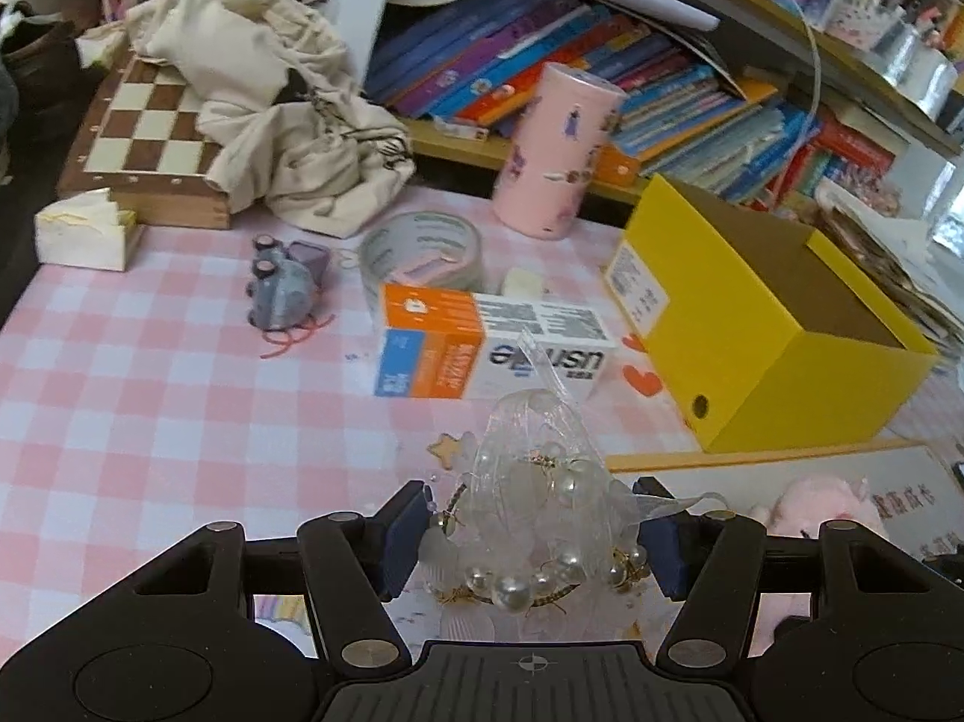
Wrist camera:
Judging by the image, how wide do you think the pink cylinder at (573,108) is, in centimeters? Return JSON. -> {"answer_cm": 8.4}
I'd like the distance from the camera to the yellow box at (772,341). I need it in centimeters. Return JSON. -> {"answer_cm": 33.8}
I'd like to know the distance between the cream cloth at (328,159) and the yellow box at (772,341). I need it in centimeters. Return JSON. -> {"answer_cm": 36.0}
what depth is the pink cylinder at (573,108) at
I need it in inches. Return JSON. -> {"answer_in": 18.4}
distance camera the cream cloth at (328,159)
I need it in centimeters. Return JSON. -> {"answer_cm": 40.9}
